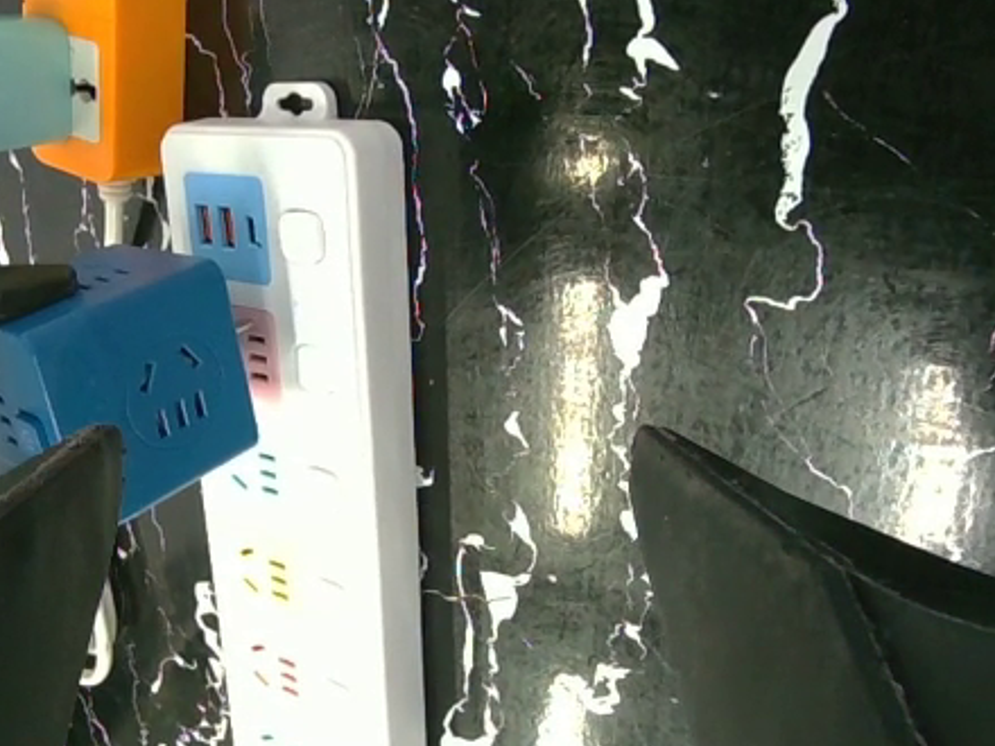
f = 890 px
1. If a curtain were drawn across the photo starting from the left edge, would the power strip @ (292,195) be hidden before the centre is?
yes
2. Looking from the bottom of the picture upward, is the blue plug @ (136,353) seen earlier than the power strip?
yes
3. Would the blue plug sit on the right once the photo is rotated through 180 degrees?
yes
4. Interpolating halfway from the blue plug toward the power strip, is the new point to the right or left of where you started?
right
